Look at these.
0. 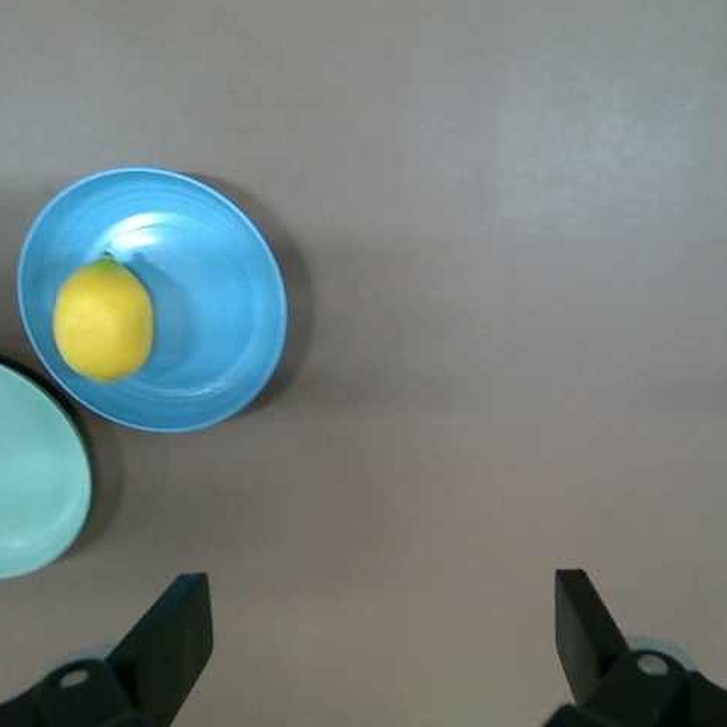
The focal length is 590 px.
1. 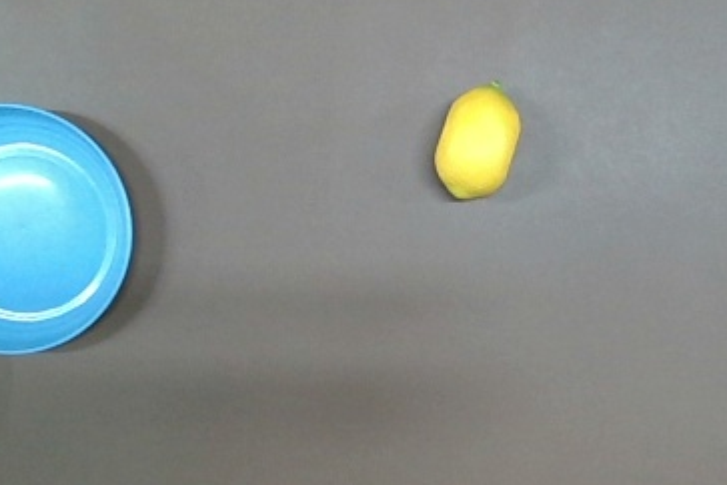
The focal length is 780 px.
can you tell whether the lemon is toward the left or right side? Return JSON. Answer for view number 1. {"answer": "right"}
